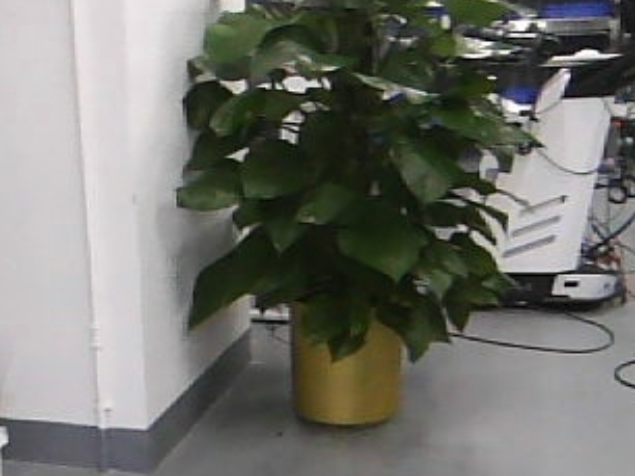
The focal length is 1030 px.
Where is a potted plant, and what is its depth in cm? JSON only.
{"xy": [341, 113], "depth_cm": 236.1}
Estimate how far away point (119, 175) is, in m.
2.25
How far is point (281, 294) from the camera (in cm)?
251.6
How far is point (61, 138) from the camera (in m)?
2.26
